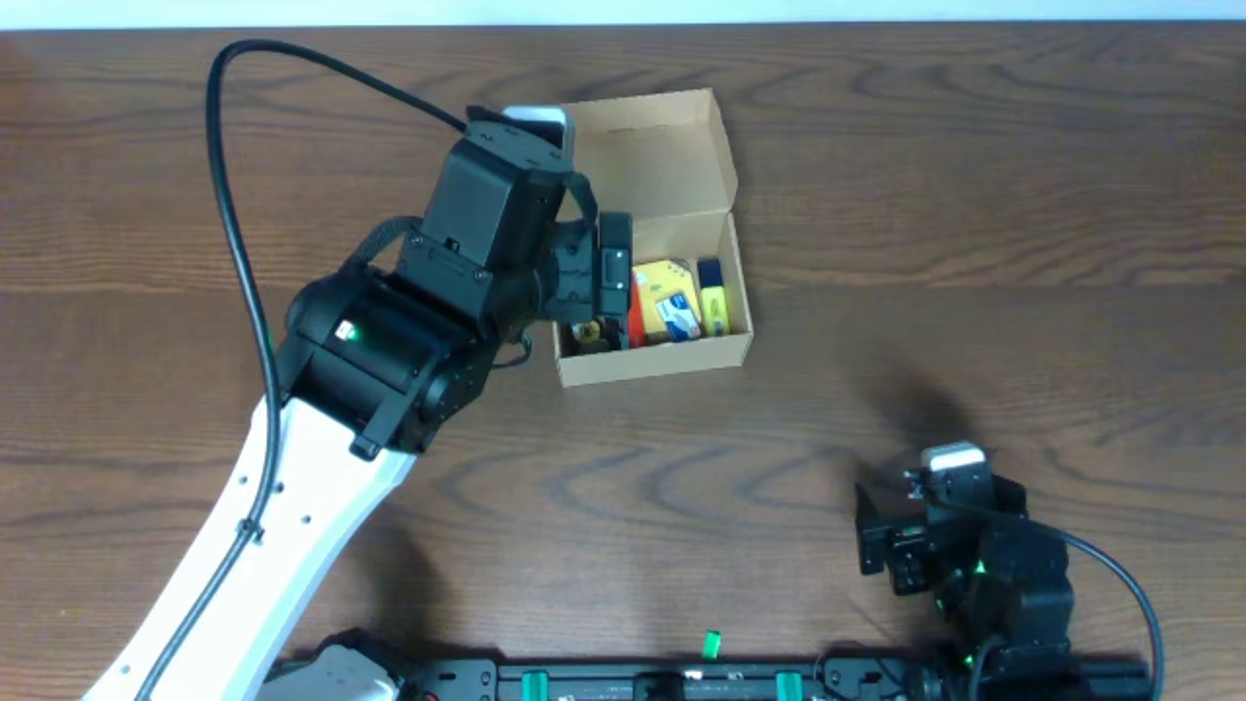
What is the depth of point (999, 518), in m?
0.631
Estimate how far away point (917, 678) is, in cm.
70.9
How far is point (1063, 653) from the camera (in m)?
0.607
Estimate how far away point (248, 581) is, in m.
0.384
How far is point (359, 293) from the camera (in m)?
0.408
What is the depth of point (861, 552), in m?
0.745
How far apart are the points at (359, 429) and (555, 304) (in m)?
0.199
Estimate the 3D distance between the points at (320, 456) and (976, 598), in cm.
46.7
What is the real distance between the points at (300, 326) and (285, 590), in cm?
11.8
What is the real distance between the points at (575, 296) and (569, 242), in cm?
3.5
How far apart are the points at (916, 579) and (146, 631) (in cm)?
57.7
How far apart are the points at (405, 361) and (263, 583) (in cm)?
11.3
